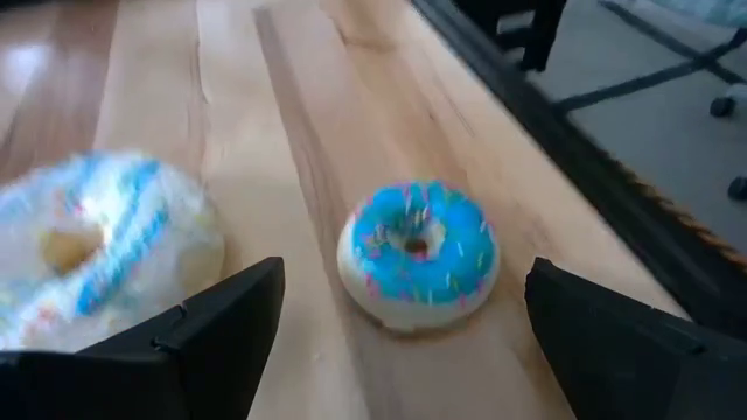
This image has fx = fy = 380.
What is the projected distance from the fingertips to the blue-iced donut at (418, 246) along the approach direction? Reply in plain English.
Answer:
The approach-axis offset between the TCP and the blue-iced donut at (418, 246) is 0.7 centimetres.
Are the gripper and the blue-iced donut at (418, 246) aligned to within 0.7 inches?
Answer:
yes
